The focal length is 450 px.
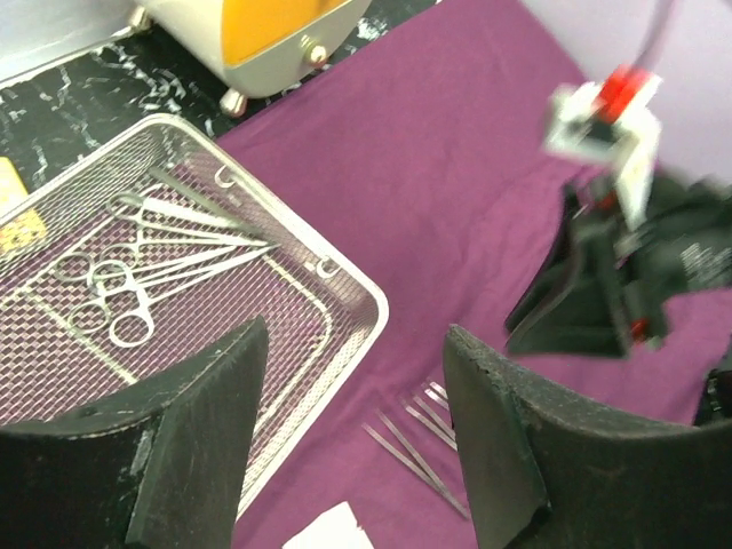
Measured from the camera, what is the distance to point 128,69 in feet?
1.414

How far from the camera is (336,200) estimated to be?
46.2 centimetres

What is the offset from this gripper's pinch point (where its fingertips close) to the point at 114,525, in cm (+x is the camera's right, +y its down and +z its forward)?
(-3.4, 1.7, -8.5)

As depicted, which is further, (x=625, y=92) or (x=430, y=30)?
(x=430, y=30)

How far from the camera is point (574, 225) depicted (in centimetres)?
25.5

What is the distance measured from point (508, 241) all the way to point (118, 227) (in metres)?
0.403

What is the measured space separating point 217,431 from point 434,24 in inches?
24.81

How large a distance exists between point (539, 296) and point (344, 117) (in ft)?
0.984

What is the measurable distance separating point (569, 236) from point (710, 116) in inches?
21.90

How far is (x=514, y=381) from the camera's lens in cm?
9.4

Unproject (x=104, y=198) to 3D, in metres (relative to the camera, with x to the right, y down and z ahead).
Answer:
(-0.215, -0.067, 0.378)

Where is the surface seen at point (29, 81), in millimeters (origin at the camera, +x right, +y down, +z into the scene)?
(-294, -175, 396)

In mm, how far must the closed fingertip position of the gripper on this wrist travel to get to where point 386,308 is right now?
221

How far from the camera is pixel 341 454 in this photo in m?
0.384

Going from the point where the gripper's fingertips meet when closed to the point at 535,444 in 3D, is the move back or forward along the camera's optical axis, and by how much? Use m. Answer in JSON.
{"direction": "back", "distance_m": 0.077}

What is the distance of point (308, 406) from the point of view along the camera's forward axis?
35.3cm

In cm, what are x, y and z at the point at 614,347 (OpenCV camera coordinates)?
(16.5, 4.5, 28.5)

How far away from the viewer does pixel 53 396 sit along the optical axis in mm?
327

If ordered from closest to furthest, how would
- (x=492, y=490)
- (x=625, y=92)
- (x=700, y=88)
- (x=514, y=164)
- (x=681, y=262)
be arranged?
1. (x=492, y=490)
2. (x=625, y=92)
3. (x=681, y=262)
4. (x=514, y=164)
5. (x=700, y=88)

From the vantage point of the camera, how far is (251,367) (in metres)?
0.133

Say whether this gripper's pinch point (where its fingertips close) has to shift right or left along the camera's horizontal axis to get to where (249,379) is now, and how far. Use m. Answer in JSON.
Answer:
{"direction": "left", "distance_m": 0.030}

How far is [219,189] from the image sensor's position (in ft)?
1.259

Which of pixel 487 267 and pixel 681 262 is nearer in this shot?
pixel 681 262

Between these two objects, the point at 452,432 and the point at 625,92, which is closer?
the point at 625,92

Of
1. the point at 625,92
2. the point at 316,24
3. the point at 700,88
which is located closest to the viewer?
the point at 625,92

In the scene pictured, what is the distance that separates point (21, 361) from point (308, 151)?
1.018ft

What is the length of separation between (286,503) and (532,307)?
0.246m
